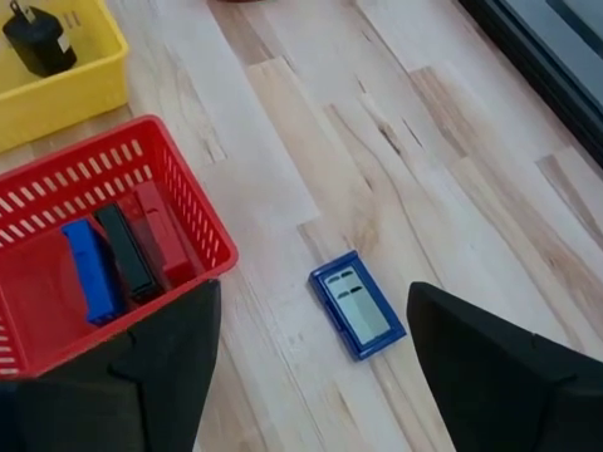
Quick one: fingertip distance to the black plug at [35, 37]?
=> The gap is 30.6 cm.
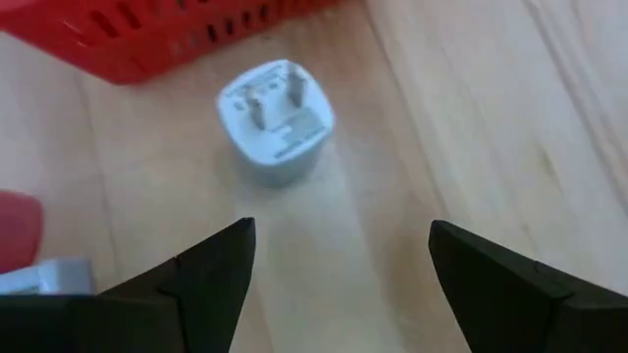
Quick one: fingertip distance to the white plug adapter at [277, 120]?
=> The gap is 4.5 cm.
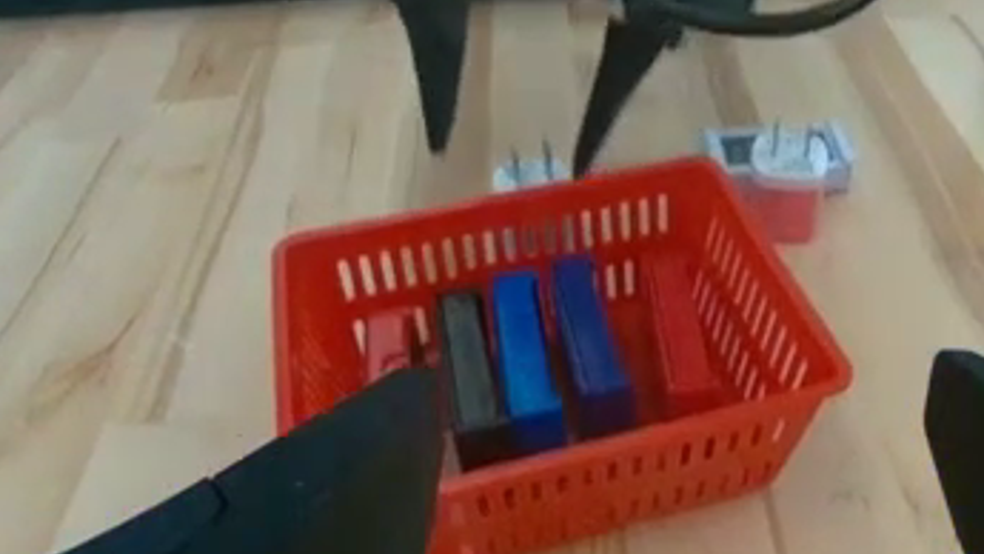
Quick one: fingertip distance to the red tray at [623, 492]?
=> The gap is 16.0 cm.
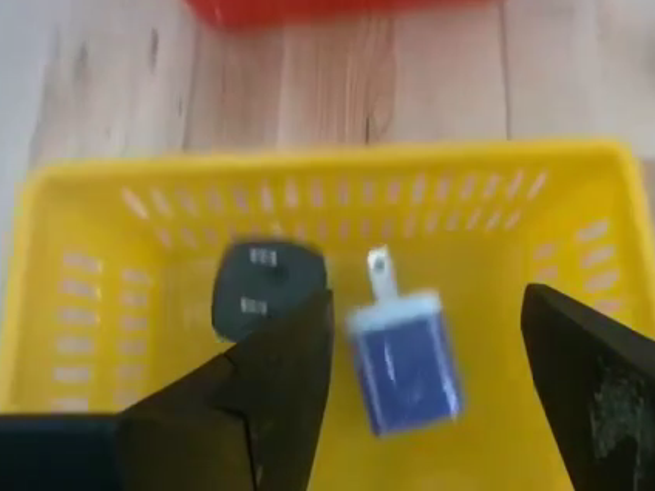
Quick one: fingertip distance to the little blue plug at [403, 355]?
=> The gap is 3.2 cm.
